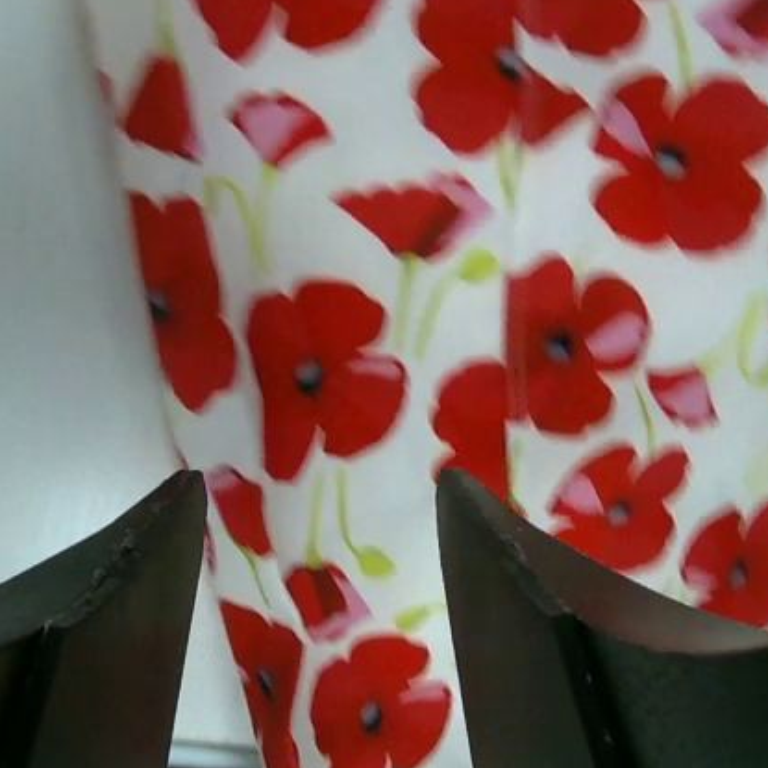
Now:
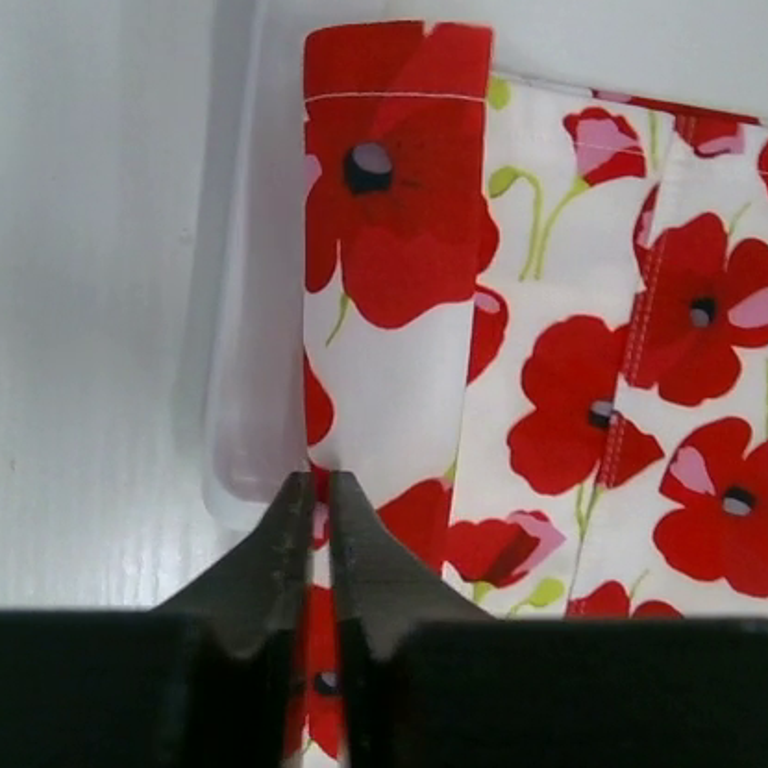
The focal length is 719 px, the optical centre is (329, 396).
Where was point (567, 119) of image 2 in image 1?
out of view
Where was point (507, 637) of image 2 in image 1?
on the gripper
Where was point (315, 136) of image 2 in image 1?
out of view
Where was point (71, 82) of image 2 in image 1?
out of view
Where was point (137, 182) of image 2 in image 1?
out of view
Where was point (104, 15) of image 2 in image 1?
out of view
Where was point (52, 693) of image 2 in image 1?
on the gripper
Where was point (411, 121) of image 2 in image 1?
out of view
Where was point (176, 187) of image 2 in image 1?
out of view
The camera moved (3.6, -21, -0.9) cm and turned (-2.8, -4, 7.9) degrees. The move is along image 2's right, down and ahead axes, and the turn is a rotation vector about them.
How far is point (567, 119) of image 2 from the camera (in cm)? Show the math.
Same point in image 1: out of view, so can't triangulate
Depth ≈ 19.6 cm
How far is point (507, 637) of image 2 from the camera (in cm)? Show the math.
Same point in image 1: it moves with the camera, so can't triangulate
Depth ≈ 3.3 cm
